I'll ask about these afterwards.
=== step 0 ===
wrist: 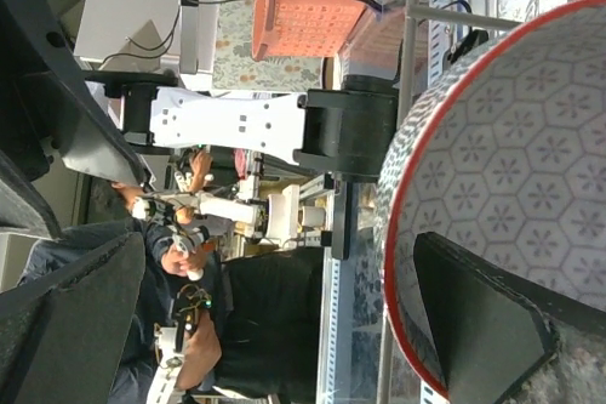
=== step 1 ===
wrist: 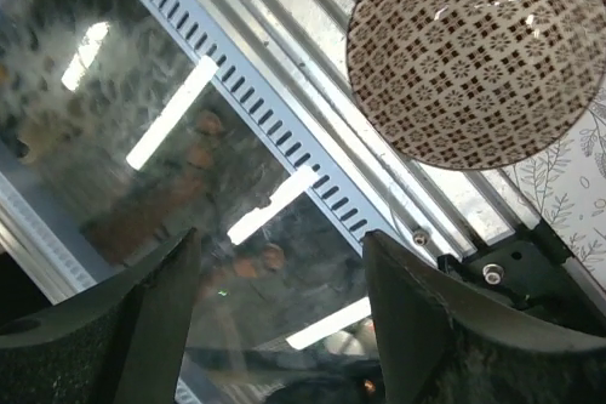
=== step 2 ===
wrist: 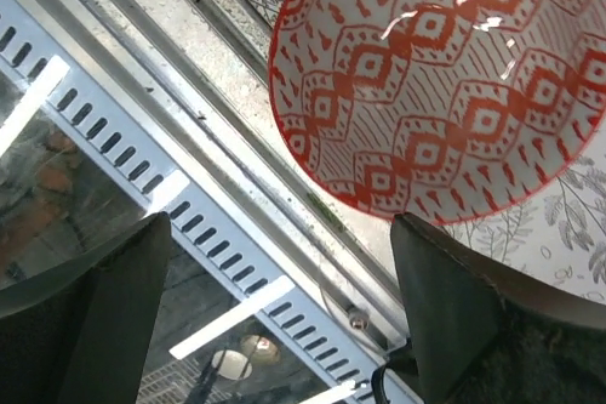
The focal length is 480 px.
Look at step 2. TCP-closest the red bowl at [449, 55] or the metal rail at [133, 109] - The red bowl
